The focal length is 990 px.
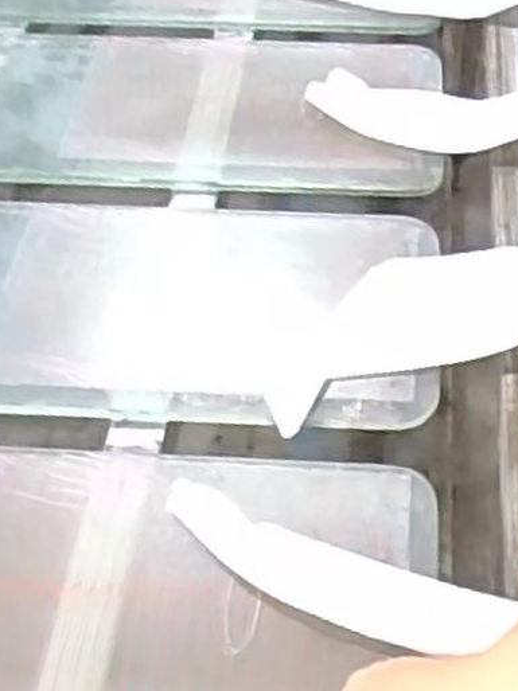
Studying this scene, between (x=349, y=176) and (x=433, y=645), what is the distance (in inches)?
15.97

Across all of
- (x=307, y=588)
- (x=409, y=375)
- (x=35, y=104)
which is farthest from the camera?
(x=35, y=104)

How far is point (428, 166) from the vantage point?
818 mm

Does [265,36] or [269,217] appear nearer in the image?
[269,217]

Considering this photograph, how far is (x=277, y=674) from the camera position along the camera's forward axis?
1.874ft

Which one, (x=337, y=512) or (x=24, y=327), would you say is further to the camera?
(x=24, y=327)

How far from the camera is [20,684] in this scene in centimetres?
58.8

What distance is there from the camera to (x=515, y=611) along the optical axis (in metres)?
0.57

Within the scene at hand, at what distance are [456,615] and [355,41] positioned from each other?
0.58 meters

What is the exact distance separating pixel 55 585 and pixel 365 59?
0.55 m

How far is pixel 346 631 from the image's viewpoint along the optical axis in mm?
580

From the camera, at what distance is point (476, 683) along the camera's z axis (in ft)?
1.39

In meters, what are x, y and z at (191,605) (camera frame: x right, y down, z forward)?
(-0.039, 0.153, 0.602)

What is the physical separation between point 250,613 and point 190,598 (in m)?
0.04

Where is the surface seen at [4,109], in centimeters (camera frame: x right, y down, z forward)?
(-22.2, -20.8, 88.5)

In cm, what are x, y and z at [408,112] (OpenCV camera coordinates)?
(13.1, -20.6, 85.3)

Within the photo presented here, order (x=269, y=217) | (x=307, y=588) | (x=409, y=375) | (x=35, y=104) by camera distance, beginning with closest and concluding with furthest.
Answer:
(x=307, y=588)
(x=409, y=375)
(x=269, y=217)
(x=35, y=104)

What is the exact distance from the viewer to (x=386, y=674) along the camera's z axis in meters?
0.47

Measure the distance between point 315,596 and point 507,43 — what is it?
1.938ft

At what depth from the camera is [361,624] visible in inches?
22.88

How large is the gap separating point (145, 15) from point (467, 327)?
498mm

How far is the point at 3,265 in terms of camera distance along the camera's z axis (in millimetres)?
783

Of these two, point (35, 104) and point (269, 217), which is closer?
point (269, 217)
